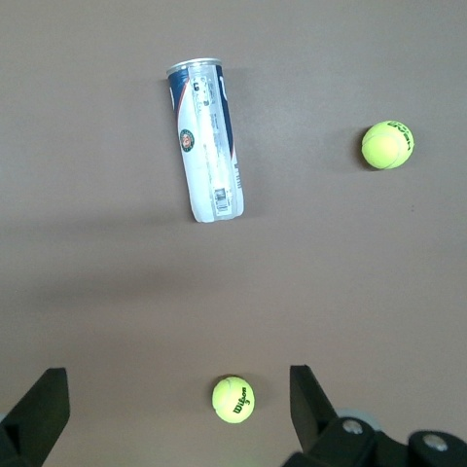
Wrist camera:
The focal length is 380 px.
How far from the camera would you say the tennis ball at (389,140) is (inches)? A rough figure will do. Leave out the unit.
20
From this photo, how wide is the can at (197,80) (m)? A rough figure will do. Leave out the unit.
0.07
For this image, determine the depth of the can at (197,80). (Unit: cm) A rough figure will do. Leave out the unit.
48
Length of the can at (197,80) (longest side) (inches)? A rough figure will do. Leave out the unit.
8
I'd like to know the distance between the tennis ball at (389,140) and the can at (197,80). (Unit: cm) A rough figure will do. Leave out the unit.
27
